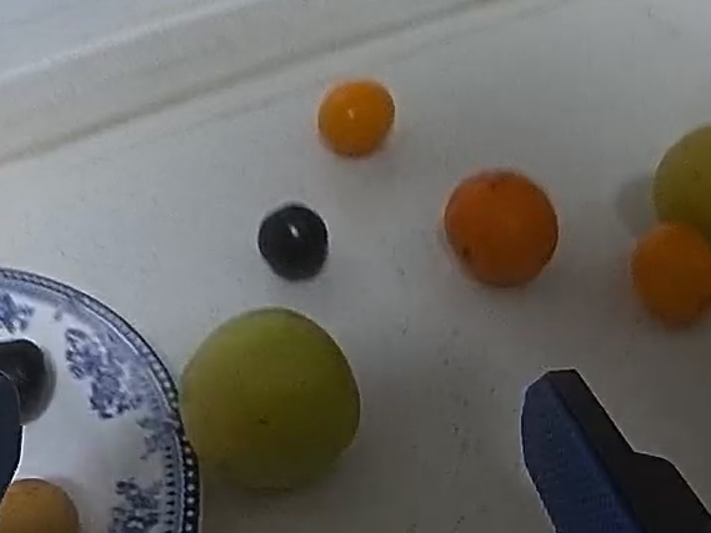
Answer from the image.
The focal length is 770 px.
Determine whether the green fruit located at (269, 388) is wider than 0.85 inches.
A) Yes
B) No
A)
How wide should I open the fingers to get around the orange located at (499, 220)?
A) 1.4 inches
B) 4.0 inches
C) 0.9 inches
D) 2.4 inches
A)
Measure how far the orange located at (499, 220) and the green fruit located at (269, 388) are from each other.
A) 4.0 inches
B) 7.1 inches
A)
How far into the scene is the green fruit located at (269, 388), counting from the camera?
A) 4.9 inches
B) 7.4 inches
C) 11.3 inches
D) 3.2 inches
B)
